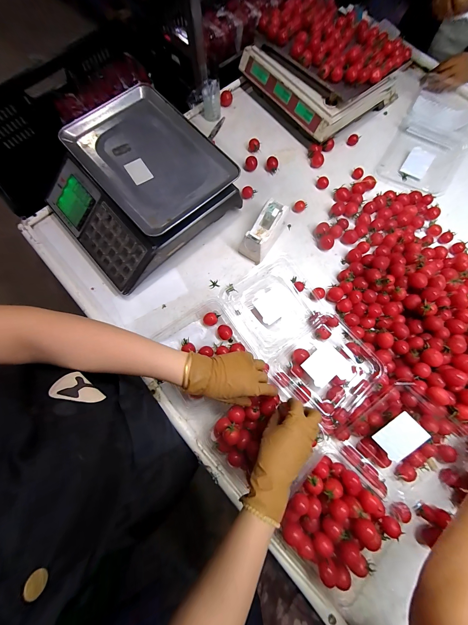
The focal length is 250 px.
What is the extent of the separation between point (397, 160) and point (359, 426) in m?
0.665

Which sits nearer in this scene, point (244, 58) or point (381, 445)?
point (381, 445)

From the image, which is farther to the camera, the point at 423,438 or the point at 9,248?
the point at 9,248

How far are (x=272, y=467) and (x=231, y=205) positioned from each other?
1.662 ft

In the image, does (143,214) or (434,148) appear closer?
(143,214)

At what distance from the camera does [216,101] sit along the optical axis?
24.66 inches

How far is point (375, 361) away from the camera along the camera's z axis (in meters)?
0.487

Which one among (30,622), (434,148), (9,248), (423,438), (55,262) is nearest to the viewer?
(30,622)

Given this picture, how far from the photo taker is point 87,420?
25.8 centimetres

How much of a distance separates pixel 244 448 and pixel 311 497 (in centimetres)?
13.8

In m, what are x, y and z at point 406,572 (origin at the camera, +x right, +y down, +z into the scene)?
(0.302, 0.454, 0.428)

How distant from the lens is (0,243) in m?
1.582

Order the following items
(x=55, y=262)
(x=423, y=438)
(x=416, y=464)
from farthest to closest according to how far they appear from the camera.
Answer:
(x=55, y=262)
(x=416, y=464)
(x=423, y=438)

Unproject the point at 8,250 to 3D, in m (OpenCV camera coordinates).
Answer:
(-1.485, -0.407, 1.612)

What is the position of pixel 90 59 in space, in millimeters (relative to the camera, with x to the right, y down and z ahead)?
(-446, -783, 759)

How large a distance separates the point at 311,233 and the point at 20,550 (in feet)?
2.145

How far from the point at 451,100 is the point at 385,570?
43.43 inches

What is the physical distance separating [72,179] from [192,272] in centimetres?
33.2

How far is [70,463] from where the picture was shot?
0.214 meters

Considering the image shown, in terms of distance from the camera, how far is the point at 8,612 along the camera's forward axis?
0.493ft

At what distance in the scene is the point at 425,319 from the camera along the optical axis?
1.604 feet

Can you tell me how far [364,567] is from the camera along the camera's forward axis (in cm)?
38.8

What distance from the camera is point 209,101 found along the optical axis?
622 mm
